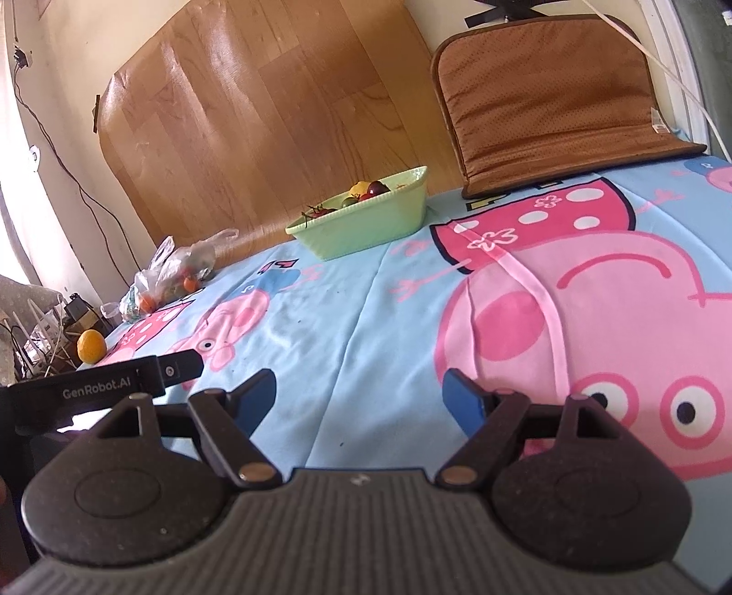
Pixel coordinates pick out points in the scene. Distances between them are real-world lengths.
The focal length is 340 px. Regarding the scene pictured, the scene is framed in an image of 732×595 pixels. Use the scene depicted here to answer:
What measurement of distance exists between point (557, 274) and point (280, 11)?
56.6cm

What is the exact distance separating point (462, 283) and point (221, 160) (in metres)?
0.562

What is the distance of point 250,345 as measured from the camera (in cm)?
28.9

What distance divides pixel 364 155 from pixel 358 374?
1.458ft

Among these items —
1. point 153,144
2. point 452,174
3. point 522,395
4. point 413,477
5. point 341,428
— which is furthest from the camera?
point 153,144

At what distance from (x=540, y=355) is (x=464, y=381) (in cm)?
6.0

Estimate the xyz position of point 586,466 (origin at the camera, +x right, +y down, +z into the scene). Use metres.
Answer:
(0.045, 0.034, 0.050)

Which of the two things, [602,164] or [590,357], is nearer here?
[590,357]

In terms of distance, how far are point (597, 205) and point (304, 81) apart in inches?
18.02

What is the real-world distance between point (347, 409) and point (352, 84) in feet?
1.591

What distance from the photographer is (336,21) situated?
1.314 feet

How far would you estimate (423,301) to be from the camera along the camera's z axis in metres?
0.231

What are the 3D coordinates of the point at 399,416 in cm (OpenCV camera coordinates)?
(2.0, 5.9, 15.5)

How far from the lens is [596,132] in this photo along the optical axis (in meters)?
0.385

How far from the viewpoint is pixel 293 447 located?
0.164 m

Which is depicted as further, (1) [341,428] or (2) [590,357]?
(1) [341,428]

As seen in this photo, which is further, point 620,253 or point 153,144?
point 153,144

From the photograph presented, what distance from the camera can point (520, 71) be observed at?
1.248 feet

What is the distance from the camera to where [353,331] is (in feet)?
0.777

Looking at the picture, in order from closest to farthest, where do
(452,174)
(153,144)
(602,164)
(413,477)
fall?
(413,477) → (602,164) → (452,174) → (153,144)

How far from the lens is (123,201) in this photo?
723mm

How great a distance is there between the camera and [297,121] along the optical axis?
0.518 metres

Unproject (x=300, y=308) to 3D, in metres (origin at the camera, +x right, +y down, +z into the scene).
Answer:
(-0.051, 0.014, 0.309)
